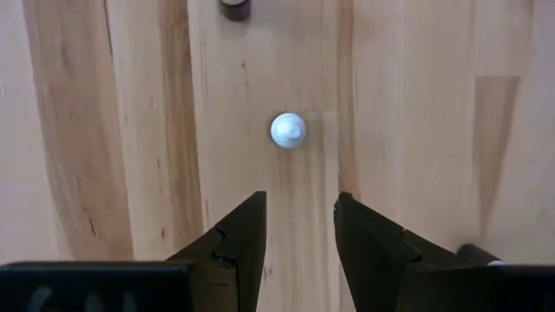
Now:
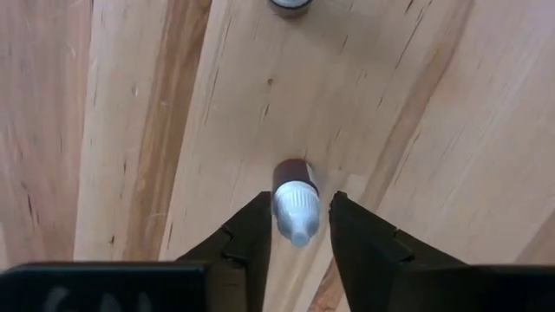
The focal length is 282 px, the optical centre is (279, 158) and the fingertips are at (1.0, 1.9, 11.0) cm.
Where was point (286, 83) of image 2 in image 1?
[254, 63]
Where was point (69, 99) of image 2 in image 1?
[108, 125]
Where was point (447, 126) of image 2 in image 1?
[372, 54]
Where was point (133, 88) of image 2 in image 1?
[151, 102]
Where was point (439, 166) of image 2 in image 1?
[381, 84]
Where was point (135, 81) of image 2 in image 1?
[152, 97]
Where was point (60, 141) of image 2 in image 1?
[106, 162]
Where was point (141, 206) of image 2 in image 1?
[179, 197]
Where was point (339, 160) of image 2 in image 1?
[310, 104]
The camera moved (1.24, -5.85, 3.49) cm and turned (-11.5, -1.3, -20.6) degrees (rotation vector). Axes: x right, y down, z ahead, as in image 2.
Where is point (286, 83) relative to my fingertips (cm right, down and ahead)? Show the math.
Same point in image 1: (254, 63)
Lens distortion: small
Without the rotation = (254, 63) rotated by (11.5, 1.3, 20.6) degrees = (307, -6)
Shift in y = -6 − 83 = -89 px
Pixels from centre = -6 − 158 = -164 px
Depth = (focal length × move down − pixels from centre × move ahead) / shift = (282 × (-5.85) − (-164) × 3.49) / (-89) = (-1649.7 − (-572.36)) / (-89) = -1077.34 / (-89) = 12.1 cm
Right of the camera = (x − centre x) × depth / focal length = (286 − 279) × 12.1 / 282 = 0.3 cm
Down from the camera = (y − centre y) × depth / focal length = (83 − 158) × 12.1 / 282 = -3.2 cm
From the fingertips = (right, down, depth) − fingertips = (0.3, -3.2, 12.1) − (1.0, 1.9, 11.0) = (-0.7, -5.1, 1.1) cm
If I closed now, would that point be between the fingertips? no
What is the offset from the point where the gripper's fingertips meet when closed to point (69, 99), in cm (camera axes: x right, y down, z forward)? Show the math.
Same point in image 1: (108, 125)
Lens distortion: small
Without the rotation = (108, 125) rotated by (11.5, 1.3, 20.6) degrees = (139, 6)
Shift in y = 6 − 99 = -93 px
Pixels from centre = 6 − 158 = -152 px
Depth = (focal length × move down − pixels from centre × move ahead) / shift = (282 × (-5.85) − (-152) × 3.49) / (-93) = (-1649.7 − (-530.48)) / (-93) = -1119.22 / (-93) = 12.0 cm
Right of the camera ≈ -9.1 cm
Down from the camera ≈ -2.6 cm
From the fingertips = (right, down, depth) − fingertips = (-9.1, -2.6, 12.0) − (1.0, 1.9, 11.0) = (-10.1, -4.5, 1.0) cm
If I closed now, would that point be between the fingertips? no
